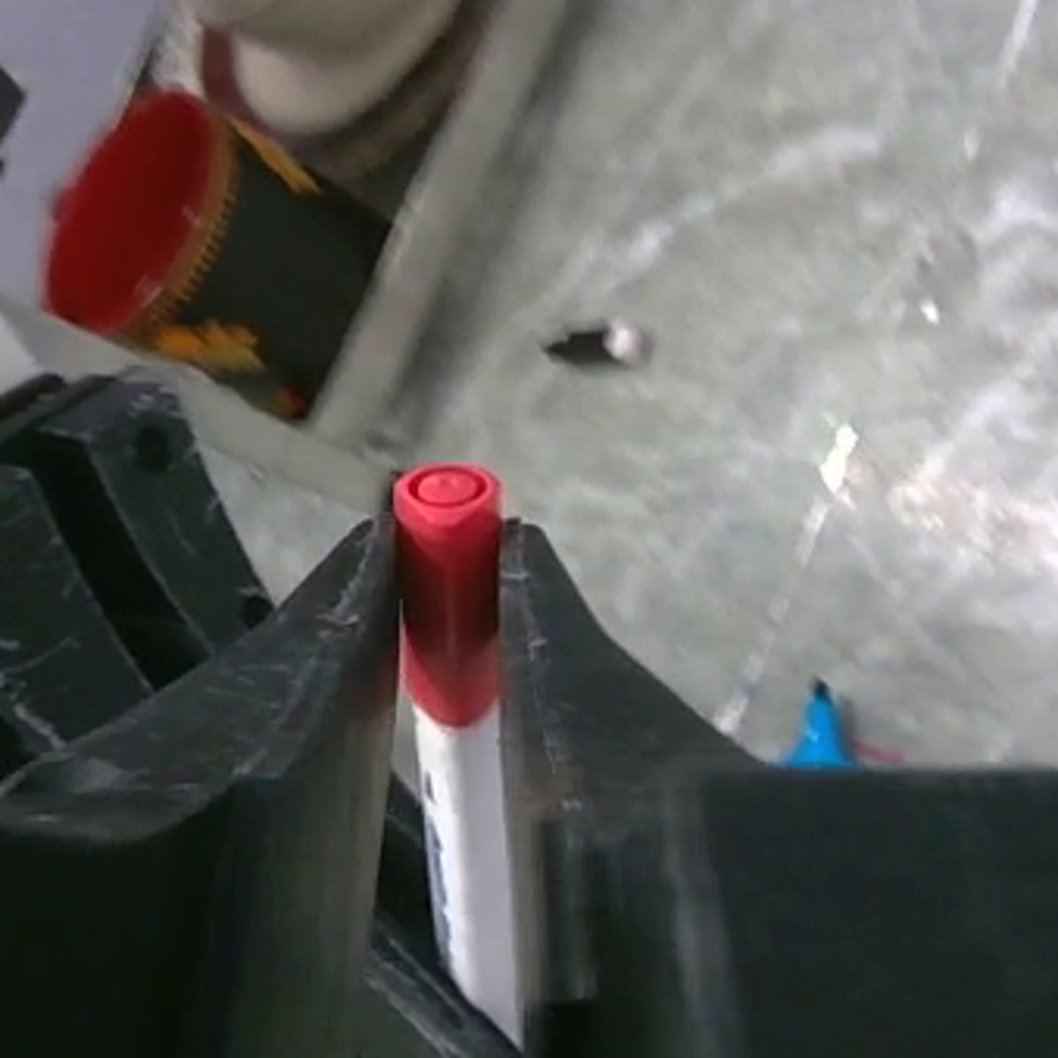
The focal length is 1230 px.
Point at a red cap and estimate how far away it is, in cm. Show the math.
Position in the image: (447, 504)
Endpoints: (447, 466), (447, 725)
Span in the image = 725 - 466 = 259 px
Actual span ~ 3.2 cm
Depth = focal length * actual span / span in the image = 1230 * 3.2 / 259 = 15.2 cm
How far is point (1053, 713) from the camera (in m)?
0.305
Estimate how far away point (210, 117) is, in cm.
44.7
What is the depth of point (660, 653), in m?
0.394
